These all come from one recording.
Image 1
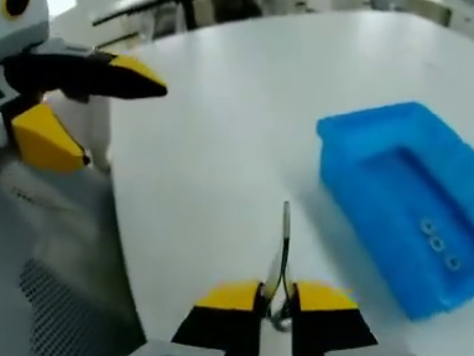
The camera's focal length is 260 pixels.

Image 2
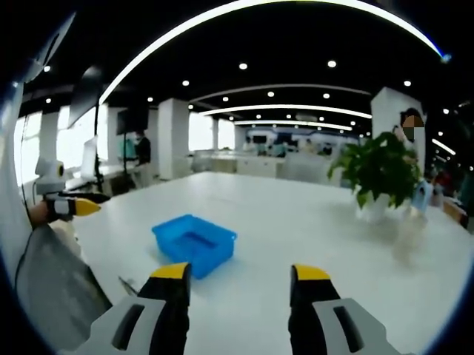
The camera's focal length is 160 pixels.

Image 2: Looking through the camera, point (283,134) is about 4903 mm away.
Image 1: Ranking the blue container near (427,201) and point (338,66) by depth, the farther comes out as point (338,66).
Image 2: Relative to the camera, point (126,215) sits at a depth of 477 mm.
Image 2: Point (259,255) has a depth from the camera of 330 mm.
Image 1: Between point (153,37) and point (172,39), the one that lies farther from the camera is point (153,37).
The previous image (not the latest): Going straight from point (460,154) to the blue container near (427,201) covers 52 mm.
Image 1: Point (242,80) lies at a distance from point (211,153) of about 166 mm.
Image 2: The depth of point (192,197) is 703 mm.
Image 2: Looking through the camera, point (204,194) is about 754 mm away.
